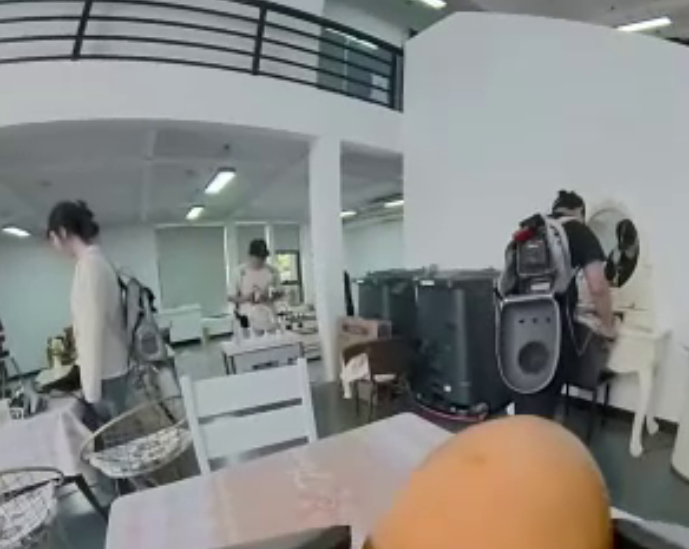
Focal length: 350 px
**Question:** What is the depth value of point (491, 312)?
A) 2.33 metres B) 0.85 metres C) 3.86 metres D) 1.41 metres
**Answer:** A

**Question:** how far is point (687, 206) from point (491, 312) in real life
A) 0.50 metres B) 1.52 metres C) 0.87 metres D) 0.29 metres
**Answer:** B

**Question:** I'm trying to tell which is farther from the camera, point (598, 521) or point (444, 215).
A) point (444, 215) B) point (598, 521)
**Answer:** A

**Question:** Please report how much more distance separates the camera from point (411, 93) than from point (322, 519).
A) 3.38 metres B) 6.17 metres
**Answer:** A

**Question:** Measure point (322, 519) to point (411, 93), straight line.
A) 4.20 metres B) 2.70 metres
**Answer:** A

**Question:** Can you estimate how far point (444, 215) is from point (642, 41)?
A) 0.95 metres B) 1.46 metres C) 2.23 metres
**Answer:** C

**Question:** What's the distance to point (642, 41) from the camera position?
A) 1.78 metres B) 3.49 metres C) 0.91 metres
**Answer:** A

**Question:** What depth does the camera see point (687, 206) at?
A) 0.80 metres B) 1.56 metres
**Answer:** B

